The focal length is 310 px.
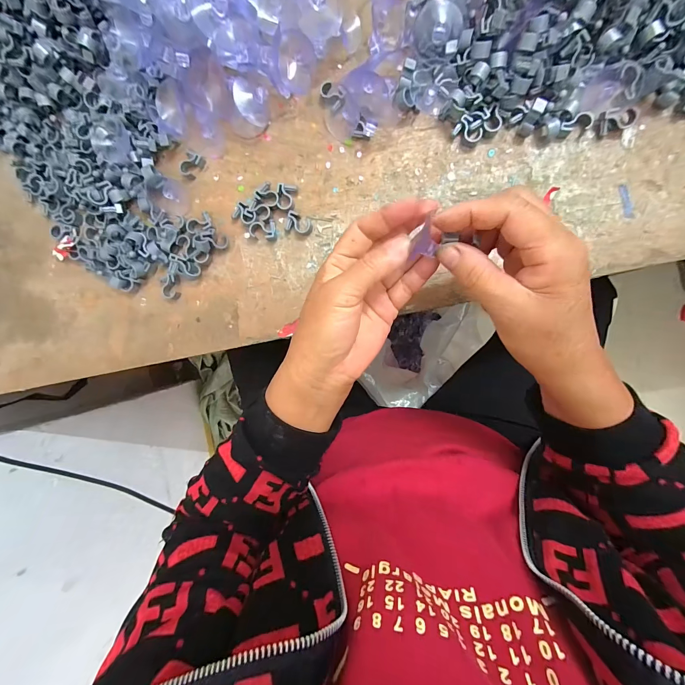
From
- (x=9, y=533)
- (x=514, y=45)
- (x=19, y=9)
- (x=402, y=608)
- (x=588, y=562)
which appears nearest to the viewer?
(x=402, y=608)

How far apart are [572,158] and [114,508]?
88.5 centimetres

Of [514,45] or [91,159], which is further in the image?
[91,159]

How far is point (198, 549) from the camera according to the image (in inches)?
9.18

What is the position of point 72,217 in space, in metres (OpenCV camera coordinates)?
(-0.282, -0.131, 0.323)

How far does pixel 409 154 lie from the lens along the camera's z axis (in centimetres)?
29.0

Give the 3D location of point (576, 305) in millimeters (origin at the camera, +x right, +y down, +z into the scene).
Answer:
(130, -21, 171)

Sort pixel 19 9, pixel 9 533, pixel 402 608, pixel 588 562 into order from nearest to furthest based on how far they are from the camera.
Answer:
1. pixel 402 608
2. pixel 588 562
3. pixel 19 9
4. pixel 9 533

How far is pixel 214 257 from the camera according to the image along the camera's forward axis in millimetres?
314

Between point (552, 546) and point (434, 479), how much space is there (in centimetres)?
9.6

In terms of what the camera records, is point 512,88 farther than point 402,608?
Yes

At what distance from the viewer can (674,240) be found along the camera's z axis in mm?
265

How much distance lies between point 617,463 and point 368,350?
18.6 cm

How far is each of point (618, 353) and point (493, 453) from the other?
107.6 cm

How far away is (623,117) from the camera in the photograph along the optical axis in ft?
0.874

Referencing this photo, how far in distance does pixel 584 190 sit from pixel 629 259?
71 millimetres

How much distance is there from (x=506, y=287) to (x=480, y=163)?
0.548ft

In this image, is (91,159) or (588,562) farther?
(91,159)

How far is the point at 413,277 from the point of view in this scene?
230mm

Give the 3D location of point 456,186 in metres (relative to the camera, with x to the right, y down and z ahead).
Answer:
(0.106, -0.145, 0.286)

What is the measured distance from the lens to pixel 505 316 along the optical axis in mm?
186

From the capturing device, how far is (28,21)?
0.288m

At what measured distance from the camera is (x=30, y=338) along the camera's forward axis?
34.4cm
